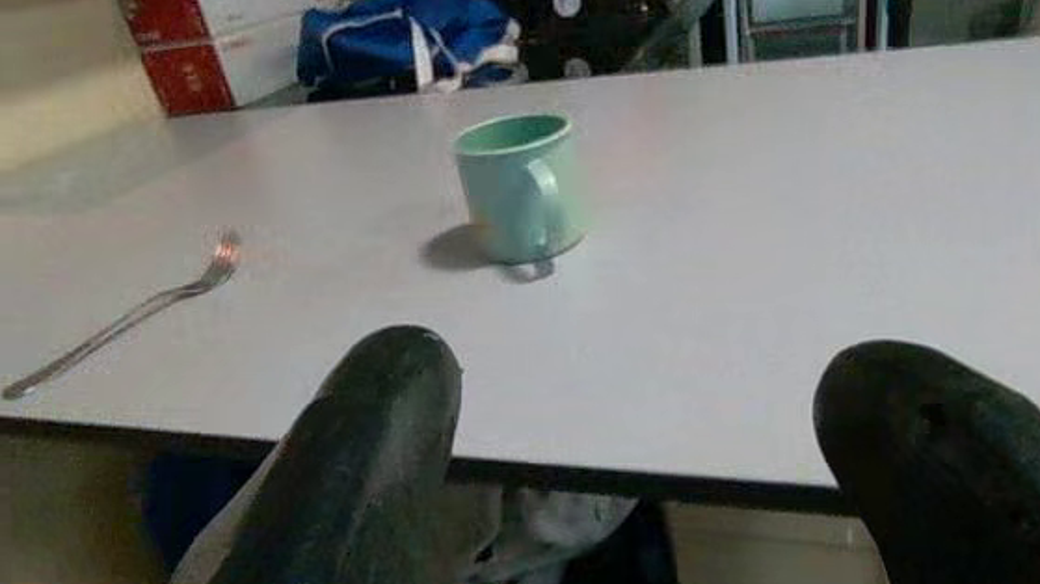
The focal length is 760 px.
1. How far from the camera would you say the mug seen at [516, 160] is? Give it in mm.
440 mm
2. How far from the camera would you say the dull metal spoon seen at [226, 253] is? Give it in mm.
540 mm
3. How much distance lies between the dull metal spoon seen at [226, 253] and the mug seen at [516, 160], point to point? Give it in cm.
24 cm
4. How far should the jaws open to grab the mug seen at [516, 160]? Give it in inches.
3 in
